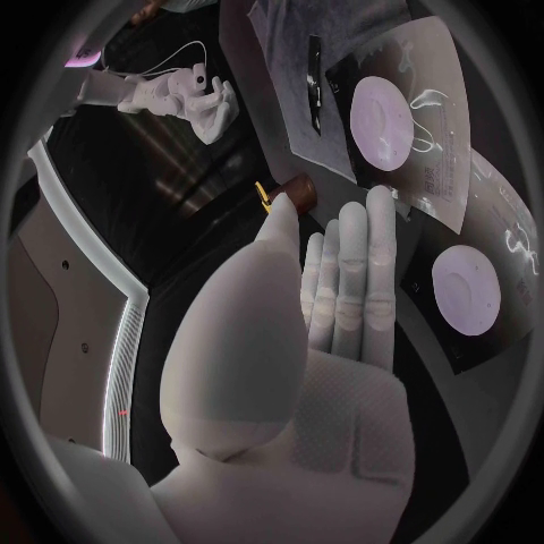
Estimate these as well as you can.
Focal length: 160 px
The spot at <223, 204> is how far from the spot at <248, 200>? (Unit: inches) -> About 9.8 in.
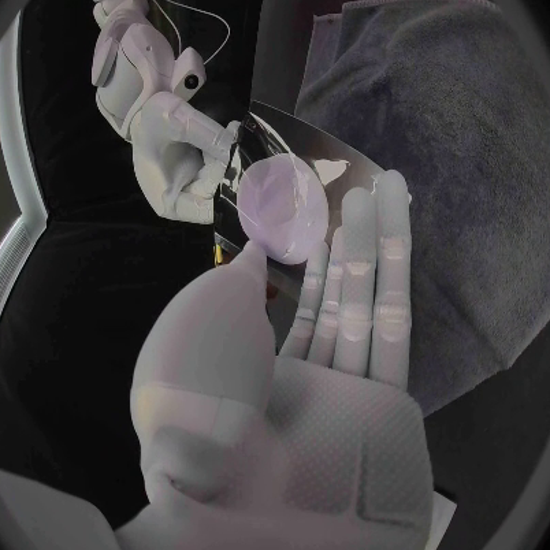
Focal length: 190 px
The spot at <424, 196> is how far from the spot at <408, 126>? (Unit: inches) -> About 1.6 in.
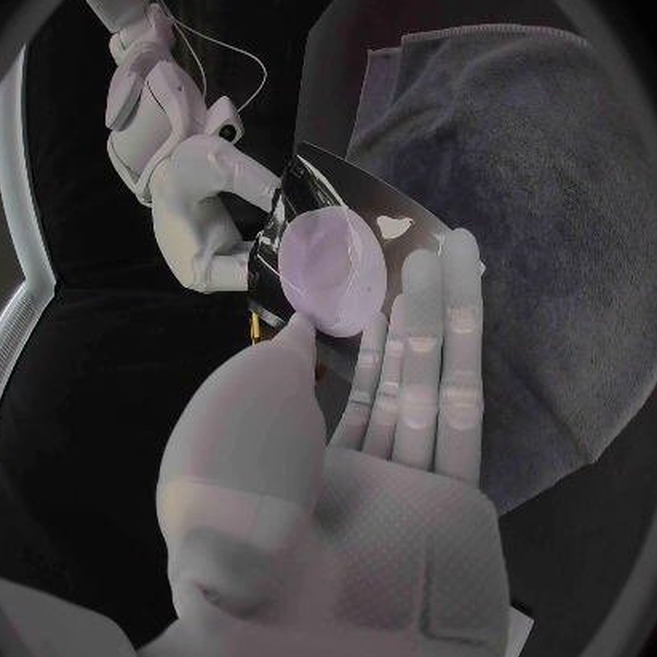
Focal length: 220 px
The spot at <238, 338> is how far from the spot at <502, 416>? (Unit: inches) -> About 38.5 in.
